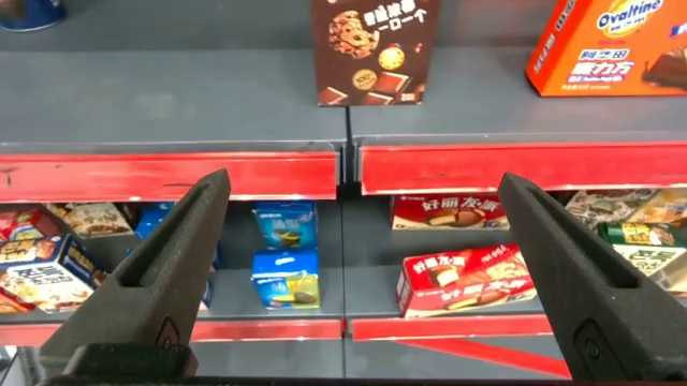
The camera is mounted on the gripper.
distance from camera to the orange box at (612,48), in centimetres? Approximately 23.9 cm
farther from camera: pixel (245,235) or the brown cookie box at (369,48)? Pixel (245,235)
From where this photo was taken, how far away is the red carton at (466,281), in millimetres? Approximately 465 mm
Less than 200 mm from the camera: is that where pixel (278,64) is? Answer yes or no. No
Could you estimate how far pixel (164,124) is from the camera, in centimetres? Approximately 27.0 cm
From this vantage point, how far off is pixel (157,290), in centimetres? Approximately 7.4 cm
